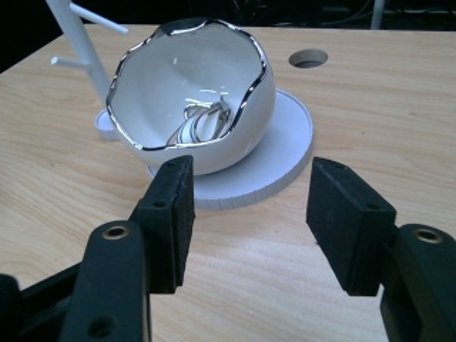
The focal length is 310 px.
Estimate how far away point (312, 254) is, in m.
0.219
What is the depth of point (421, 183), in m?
0.241
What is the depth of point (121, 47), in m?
0.546
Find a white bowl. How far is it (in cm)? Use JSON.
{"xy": [191, 96], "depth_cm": 31.0}
